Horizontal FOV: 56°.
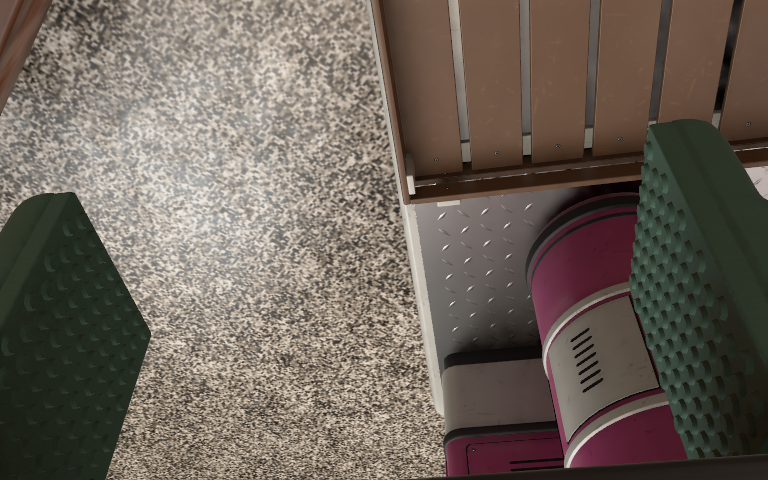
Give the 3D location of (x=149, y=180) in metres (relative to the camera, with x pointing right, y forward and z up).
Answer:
(-0.395, 1.219, 0.100)

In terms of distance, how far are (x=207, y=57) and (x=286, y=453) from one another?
3.488ft

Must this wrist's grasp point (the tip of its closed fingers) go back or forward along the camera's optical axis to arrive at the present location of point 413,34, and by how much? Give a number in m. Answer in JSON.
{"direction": "forward", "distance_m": 0.626}

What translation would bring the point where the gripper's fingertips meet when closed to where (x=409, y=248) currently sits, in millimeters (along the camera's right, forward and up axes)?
(38, 854, -11)

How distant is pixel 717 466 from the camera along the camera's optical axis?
63mm

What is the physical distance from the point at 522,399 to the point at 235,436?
0.916m

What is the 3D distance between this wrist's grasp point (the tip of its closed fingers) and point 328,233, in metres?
1.169

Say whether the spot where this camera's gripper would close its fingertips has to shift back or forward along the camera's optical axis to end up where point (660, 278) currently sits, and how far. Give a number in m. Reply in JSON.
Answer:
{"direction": "back", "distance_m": 0.018}

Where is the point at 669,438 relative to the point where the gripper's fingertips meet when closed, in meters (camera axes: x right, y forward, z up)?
(0.256, 0.512, -0.176)

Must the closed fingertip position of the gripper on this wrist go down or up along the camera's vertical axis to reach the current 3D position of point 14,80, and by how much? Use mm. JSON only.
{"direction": "up", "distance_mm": 66}

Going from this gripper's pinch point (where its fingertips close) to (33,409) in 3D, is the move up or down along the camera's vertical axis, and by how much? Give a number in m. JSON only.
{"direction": "down", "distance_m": 0.024}

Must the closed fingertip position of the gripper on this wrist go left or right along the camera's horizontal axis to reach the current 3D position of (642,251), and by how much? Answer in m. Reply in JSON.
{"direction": "right", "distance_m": 0.047}

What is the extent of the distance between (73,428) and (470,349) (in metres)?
1.032

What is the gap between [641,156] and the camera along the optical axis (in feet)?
2.782

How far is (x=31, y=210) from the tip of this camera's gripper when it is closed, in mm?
57

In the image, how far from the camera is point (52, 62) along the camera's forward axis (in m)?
1.074

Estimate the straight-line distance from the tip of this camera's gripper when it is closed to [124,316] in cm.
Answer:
4.9

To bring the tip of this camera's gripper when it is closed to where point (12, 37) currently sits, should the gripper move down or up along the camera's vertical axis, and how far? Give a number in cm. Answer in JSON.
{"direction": "up", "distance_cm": 6.7}

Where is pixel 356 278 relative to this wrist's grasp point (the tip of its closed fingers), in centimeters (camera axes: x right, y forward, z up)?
(-4.9, 124.0, -7.3)

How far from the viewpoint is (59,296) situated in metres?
0.116
